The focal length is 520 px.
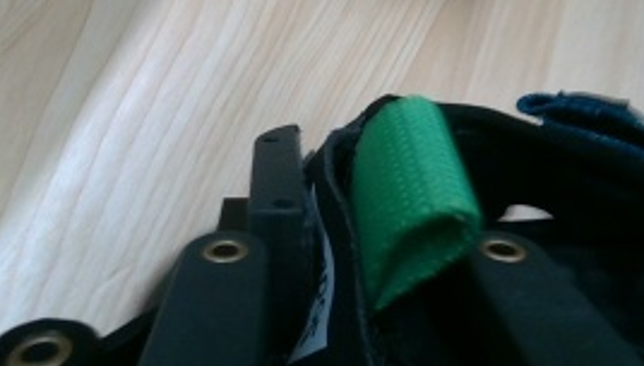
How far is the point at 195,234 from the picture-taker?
156 mm

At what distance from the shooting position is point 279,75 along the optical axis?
185mm

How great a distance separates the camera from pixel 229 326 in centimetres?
6.3

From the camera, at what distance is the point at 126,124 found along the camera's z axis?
0.168 m

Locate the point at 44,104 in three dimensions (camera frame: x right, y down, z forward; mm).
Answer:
(-92, -26, 167)

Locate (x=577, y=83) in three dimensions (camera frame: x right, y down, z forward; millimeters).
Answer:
(97, -38, 203)

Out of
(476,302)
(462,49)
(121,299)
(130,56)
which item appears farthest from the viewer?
(462,49)

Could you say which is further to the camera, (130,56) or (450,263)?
(130,56)

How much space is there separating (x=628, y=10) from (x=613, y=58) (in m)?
0.029

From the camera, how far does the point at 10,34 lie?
176 millimetres

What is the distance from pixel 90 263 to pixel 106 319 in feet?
0.057

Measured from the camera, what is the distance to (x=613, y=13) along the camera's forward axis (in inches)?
8.69

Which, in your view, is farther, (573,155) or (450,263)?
(573,155)

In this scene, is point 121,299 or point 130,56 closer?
point 121,299

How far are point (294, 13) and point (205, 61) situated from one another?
40 mm

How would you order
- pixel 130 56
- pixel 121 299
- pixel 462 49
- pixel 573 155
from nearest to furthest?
pixel 573 155
pixel 121 299
pixel 130 56
pixel 462 49

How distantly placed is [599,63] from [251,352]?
20.0 cm

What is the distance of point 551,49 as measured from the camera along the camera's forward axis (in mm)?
208

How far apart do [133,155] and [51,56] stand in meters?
0.049

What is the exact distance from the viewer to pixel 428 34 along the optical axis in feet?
0.663

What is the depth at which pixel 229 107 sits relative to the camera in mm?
176

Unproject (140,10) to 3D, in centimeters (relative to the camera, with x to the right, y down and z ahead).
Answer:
(-6.7, -6.3, 18.8)

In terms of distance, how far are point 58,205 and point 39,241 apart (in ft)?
0.039
